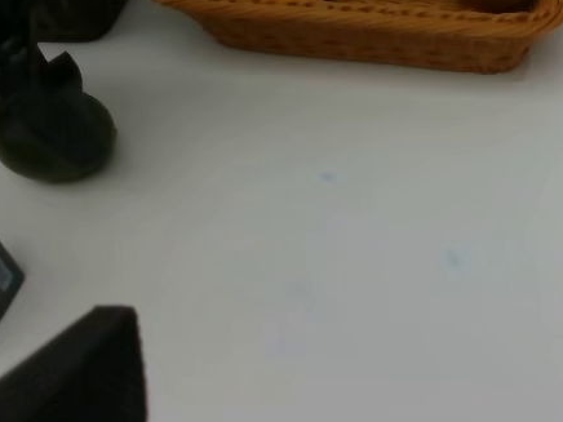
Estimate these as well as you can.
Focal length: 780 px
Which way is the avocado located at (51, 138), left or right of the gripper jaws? left
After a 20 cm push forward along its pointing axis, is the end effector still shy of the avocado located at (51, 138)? Yes
